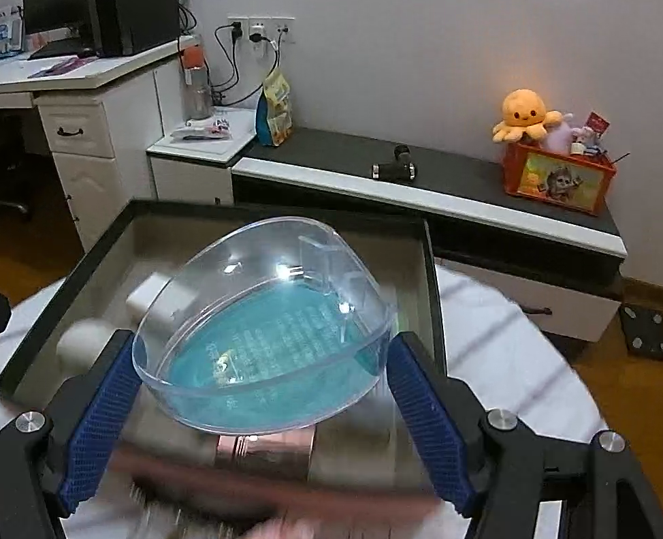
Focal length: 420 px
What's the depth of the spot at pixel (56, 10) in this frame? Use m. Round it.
I'd say 1.16 m.
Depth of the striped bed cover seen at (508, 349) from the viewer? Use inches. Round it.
Roughly 13 in from the viewpoint.
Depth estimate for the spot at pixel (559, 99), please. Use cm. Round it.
I'd estimate 111 cm.
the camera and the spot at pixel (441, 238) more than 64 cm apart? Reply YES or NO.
YES
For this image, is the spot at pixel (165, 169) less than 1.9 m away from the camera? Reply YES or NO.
YES
